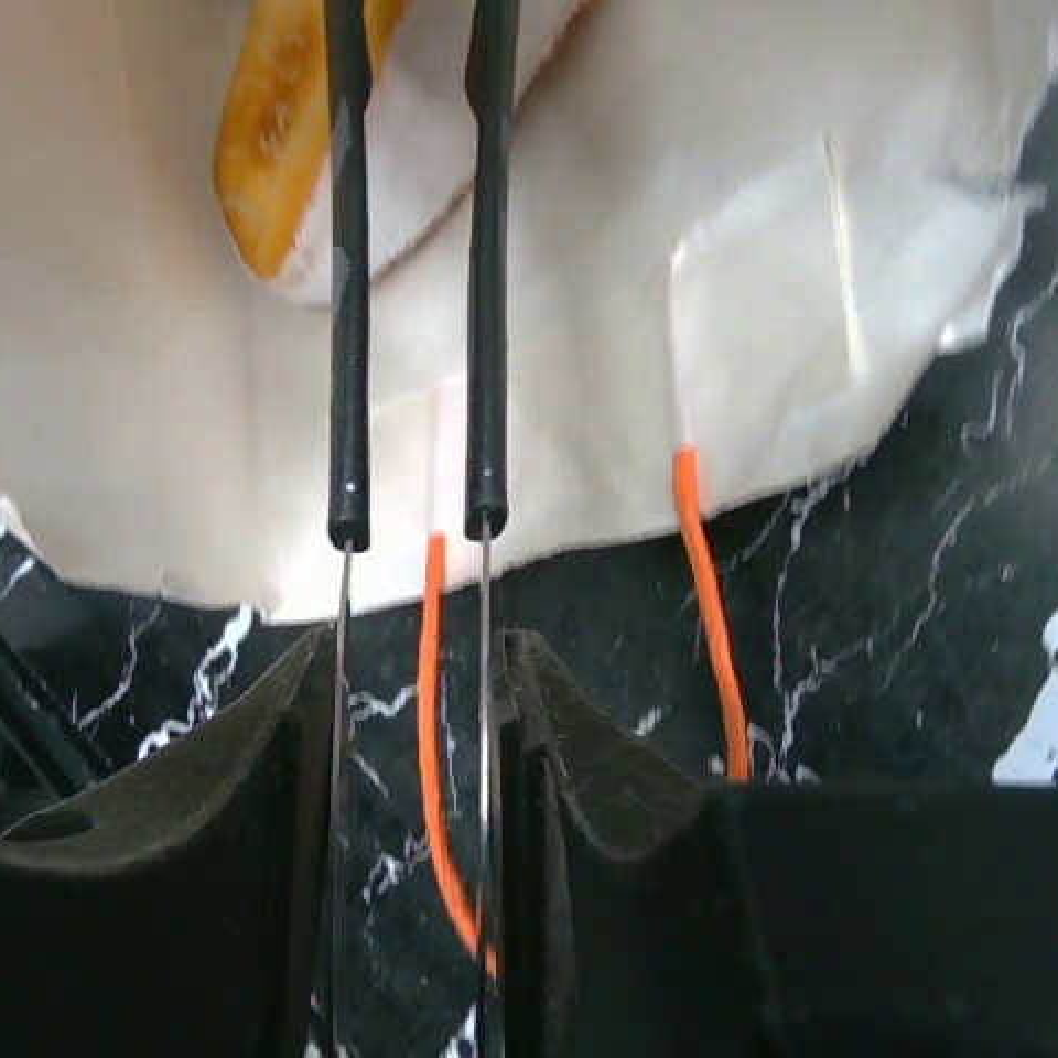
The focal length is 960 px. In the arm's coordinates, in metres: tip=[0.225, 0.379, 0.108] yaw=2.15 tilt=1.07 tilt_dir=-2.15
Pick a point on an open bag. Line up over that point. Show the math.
Open bag: pixel (596, 265)
Where the gripper would land: (653, 628)
Gap right in the image ≈ -0.010 m
Gap up in the image ≈ 0.085 m
Image right, in the arm's axes = (cos(yaw), sin(yaw)) = (cos(2.15), sin(2.15)) = (-0.547, 0.837)
Image up, in the arm's axes = (-sin(yaw), cos(yaw)) = (-0.837, -0.547)
Move = gap right * image right + gap up * image up = -0.010 * (-0.547, 0.837) + 0.085 * (-0.837, -0.547) = (-0.066, -0.055) m
New position = tip + move = (0.225, 0.379) + (-0.066, -0.055) = (0.159, 0.324) m
Length of the move = sqrt((-0.066)^2 + (-0.055)^2) = 0.086 m
Already lined up (within 0.02 m)? 0.086 >= 0.02, so no
